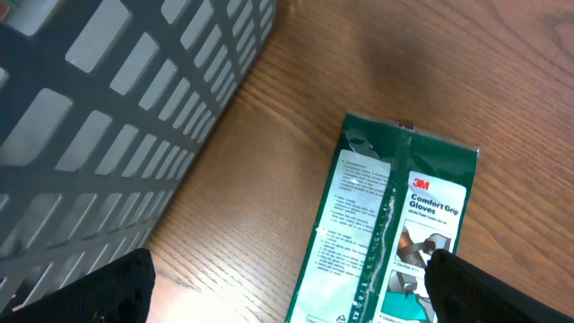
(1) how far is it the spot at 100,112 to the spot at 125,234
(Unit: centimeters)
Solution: 11.6
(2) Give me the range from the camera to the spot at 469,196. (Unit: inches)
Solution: 11.4
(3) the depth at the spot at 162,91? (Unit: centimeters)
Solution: 14.6
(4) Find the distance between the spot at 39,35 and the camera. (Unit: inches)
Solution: 3.0
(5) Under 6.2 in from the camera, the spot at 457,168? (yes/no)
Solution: No
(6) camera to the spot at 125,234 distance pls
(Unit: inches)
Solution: 7.8
